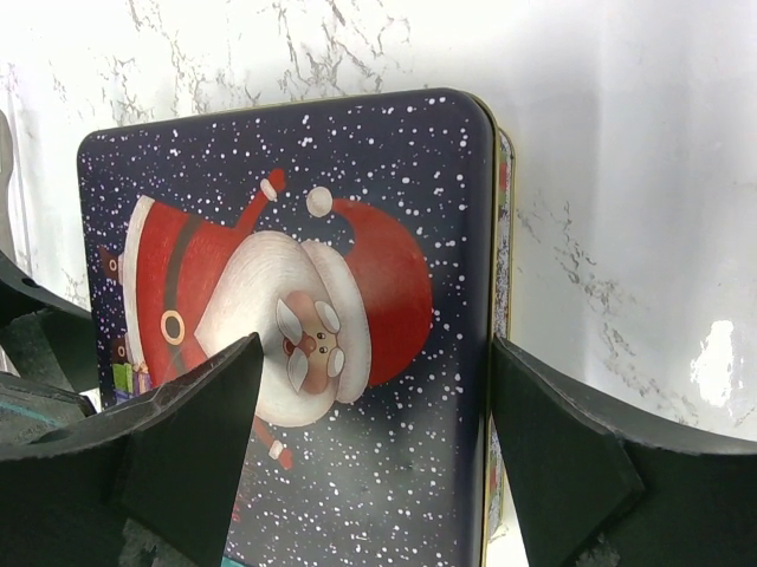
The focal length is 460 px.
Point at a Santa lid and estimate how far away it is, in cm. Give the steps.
Pixel: (385, 262)
Edge pixels: (340, 198), (412, 358)
Apparent span = sqrt((412 - 340)**2 + (358 - 198)**2) = 175 px
True span ~ 5.0 cm
Depth = focal length * true span / apparent span = 460 * 5.0 / 175 = 13.1 cm
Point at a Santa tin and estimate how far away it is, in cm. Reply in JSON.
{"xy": [322, 227], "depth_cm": 13.7}
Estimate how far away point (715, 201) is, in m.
0.140
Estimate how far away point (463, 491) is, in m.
0.131
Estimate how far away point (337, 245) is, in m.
0.136
